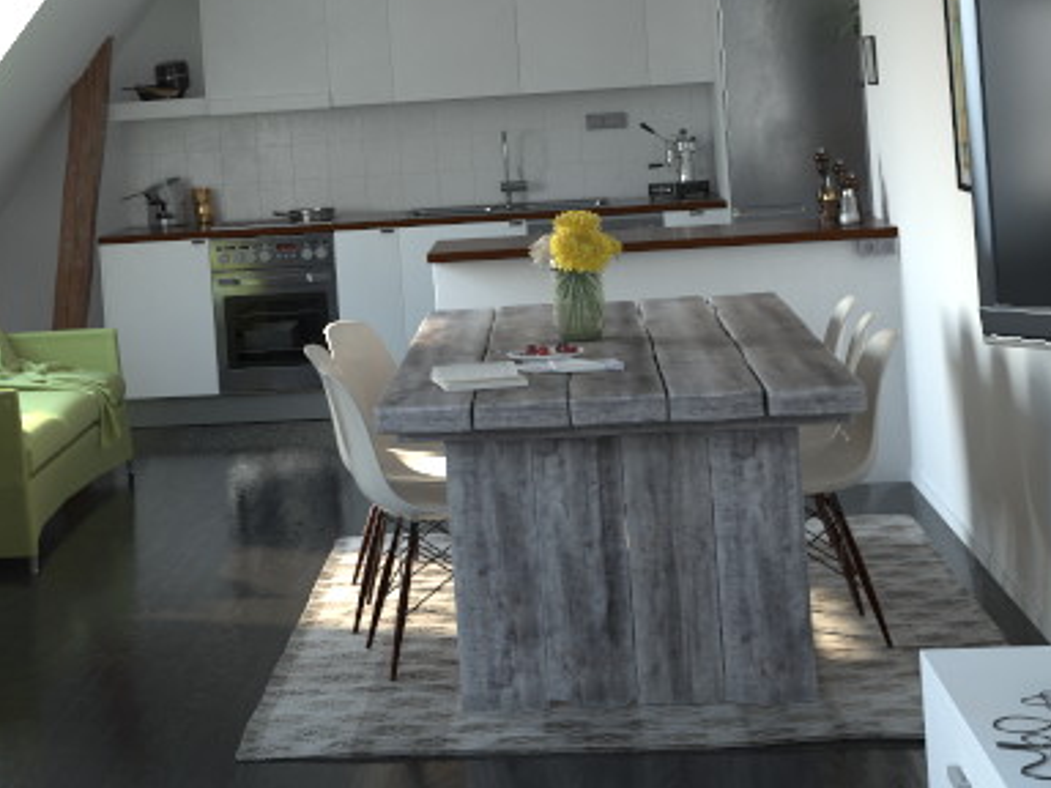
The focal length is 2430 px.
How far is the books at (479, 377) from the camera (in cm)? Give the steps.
Edges: (431, 379), (525, 372)
Real size ≈ 23.6 cm
Size in pixels = sqrt((525 - 431)^2 + (379 - 372)^2) = 94 px
Depth = focal length * real size / size in pixels = 2430 * 23.6 / 94 = 610.1 cm
